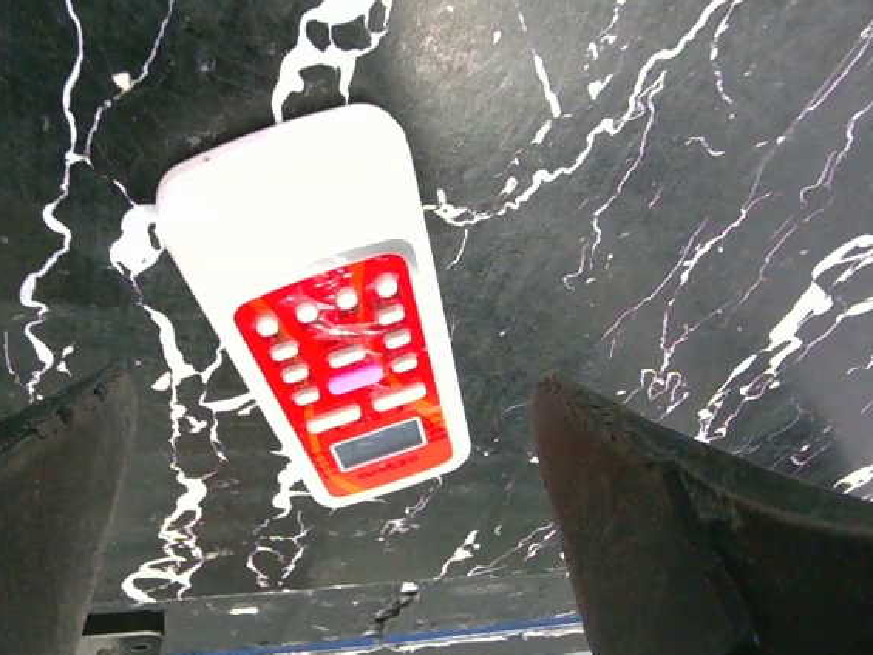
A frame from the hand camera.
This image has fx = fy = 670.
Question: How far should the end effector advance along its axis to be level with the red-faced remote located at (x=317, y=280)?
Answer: approximately 1.7 cm

